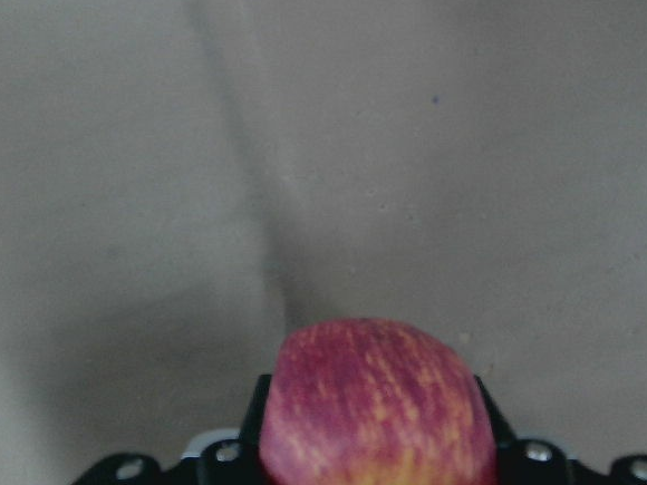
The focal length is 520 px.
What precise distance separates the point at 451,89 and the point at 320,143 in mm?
43

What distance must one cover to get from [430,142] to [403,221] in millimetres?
26

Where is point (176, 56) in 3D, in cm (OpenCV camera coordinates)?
(-4.4, -5.6, 15.4)

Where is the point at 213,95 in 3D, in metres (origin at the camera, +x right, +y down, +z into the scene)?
(-0.033, -0.045, 0.156)

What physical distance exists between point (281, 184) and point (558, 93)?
89 millimetres

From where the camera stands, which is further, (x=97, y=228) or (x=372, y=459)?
(x=97, y=228)

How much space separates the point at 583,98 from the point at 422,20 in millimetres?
55

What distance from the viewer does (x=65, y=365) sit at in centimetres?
16.6

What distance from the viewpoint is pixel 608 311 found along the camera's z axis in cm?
16.7

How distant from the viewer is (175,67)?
0.155 m

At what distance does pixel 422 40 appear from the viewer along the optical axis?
155 mm

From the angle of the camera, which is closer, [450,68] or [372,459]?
[372,459]

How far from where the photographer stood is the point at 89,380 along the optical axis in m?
0.167

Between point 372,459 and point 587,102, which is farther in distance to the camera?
point 587,102

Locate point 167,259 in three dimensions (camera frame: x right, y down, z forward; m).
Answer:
(-0.049, 0.005, 0.162)

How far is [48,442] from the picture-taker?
170mm

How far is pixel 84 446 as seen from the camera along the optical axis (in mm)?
170

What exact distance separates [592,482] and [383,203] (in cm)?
9.0

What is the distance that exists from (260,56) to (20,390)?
13.2cm

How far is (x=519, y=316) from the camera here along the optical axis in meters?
0.166

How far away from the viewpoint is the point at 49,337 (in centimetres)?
16.5
